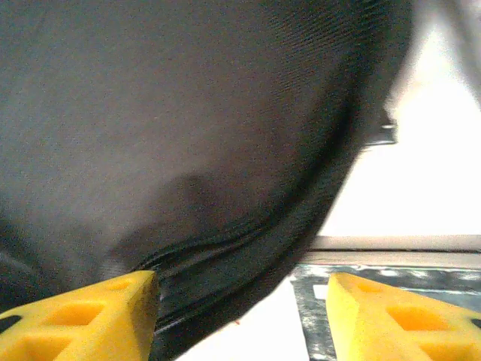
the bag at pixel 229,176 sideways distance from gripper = Left 0.8 centimetres
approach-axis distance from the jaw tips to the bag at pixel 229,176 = 8.7 centimetres
